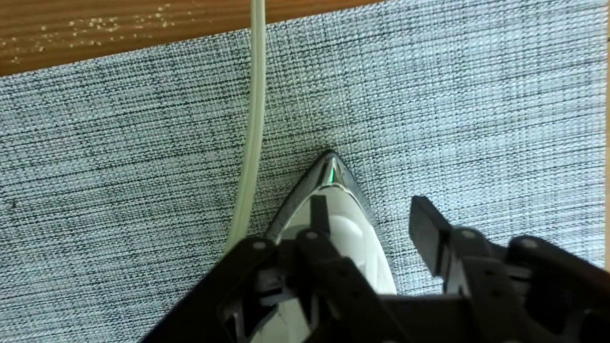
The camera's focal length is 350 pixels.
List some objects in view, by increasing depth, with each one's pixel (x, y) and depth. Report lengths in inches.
1. gray woven placemat: [119, 173]; 8.8 in
2. translucent plastic tube: [247, 186]; 8.9 in

